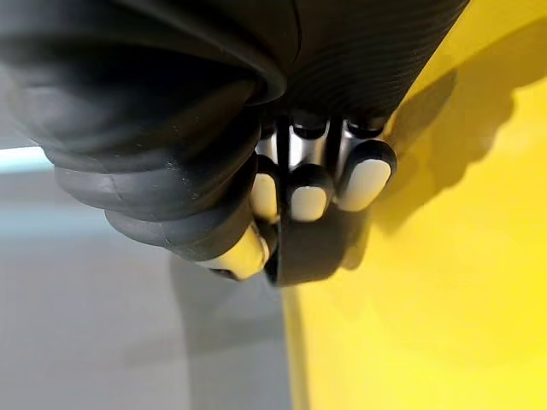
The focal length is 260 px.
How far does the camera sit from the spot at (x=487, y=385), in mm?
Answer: Roughly 103mm
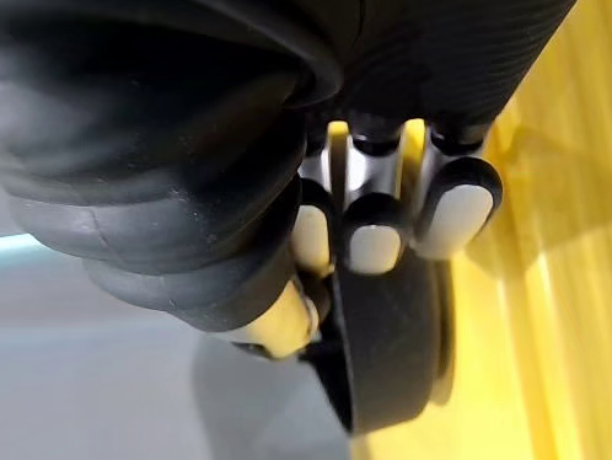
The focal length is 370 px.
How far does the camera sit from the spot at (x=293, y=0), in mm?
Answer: Roughly 50mm
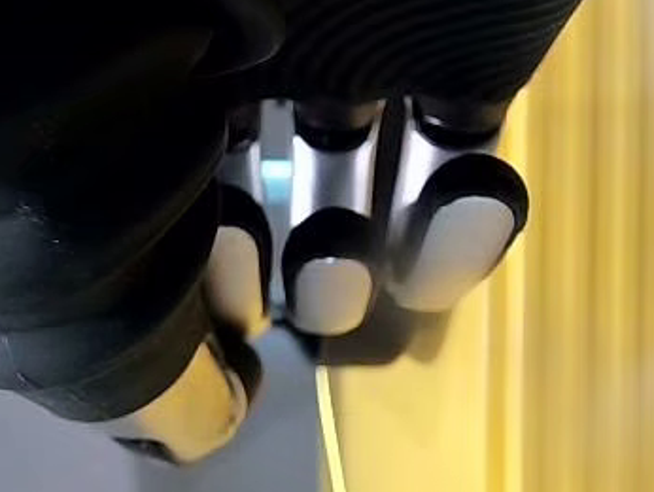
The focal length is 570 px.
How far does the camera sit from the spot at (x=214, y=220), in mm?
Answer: Roughly 82mm
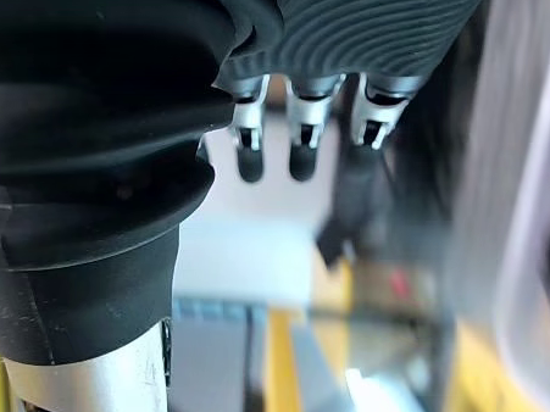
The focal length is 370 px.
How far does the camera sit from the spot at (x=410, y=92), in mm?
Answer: Roughly 104mm
